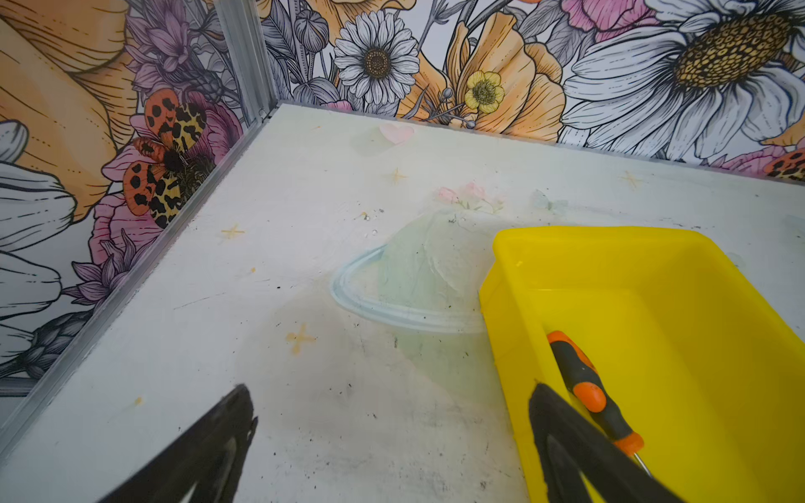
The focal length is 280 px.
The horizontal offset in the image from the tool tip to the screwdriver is 13.8 centimeters to the right.
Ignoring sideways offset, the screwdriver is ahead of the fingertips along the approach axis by 8.1 centimeters.
